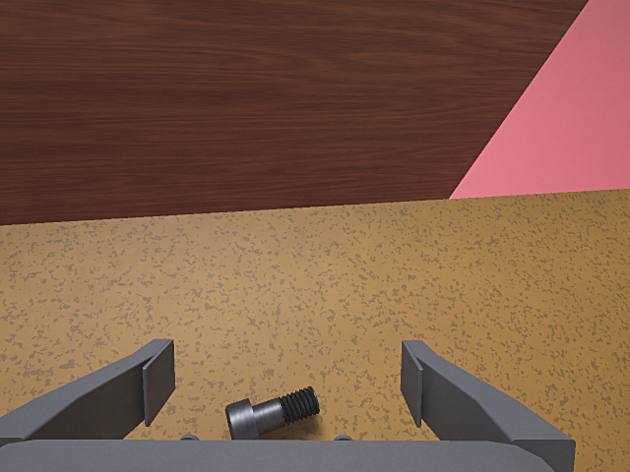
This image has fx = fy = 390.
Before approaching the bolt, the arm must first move 1.8 cm to the left and 7.4 cm down.
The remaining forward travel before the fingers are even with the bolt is 8.7 cm.
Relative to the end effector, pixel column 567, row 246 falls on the right.
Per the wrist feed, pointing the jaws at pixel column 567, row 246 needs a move up.
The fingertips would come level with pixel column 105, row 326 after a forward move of 13.1 cm.
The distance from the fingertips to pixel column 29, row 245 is 27.8 cm.
